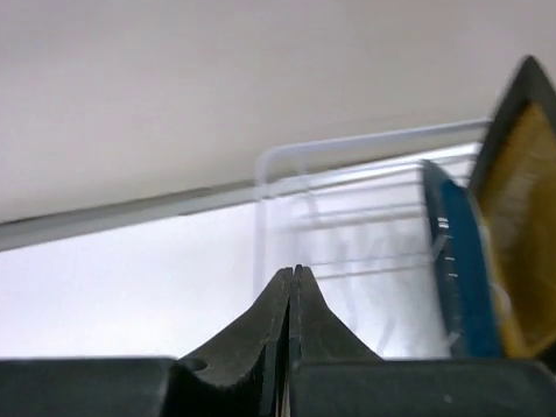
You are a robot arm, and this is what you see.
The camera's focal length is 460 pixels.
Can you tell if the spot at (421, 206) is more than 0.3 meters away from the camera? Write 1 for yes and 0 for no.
1
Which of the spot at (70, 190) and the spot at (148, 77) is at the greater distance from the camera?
My answer is the spot at (70, 190).
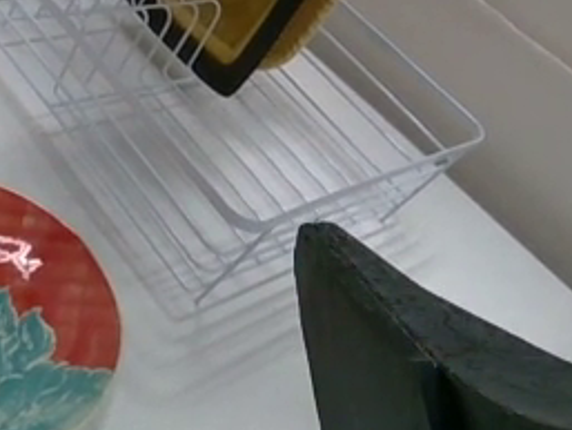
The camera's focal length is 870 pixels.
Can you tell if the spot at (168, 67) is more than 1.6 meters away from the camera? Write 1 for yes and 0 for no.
0
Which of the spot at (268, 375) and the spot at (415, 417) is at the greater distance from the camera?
My answer is the spot at (268, 375).
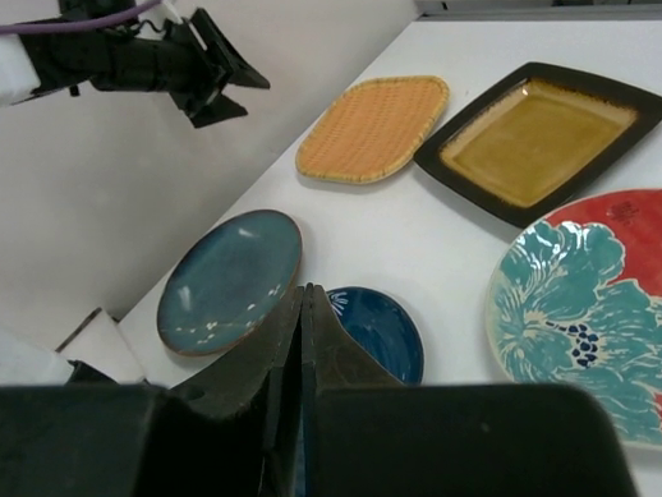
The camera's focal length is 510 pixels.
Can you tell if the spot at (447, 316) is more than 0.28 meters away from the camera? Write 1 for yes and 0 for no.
1
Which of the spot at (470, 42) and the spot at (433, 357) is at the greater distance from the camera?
My answer is the spot at (470, 42).
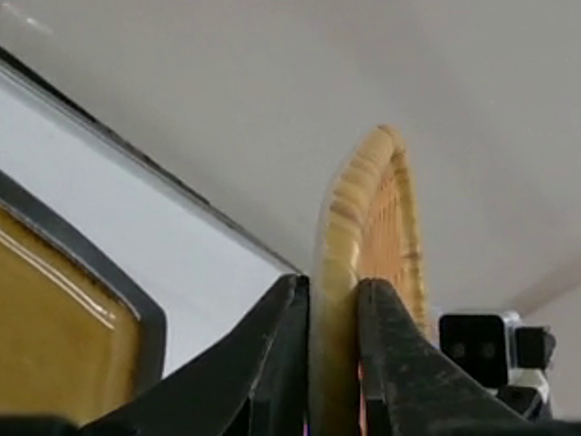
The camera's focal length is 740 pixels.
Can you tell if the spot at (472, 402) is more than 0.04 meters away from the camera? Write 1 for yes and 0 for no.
1
